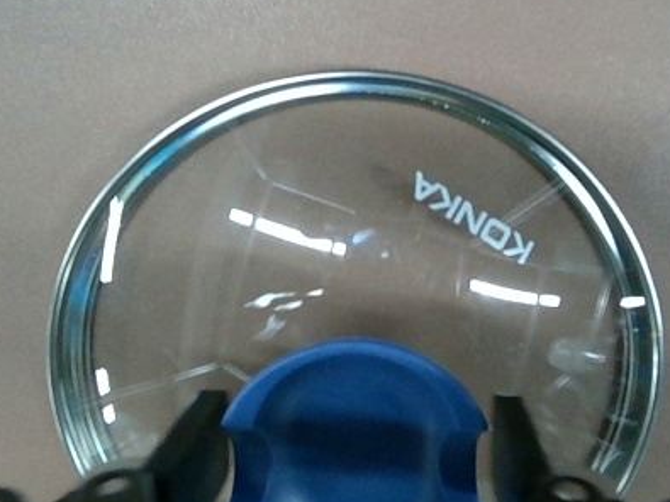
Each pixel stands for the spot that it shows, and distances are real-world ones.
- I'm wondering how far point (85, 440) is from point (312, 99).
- 0.117 meters
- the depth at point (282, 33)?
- 0.171 meters
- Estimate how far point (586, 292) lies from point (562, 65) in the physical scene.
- 0.064 meters
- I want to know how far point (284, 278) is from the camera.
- 0.185 meters
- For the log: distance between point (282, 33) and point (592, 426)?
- 0.143 meters
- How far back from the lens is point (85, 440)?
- 0.199 meters
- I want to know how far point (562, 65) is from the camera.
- 0.169 meters
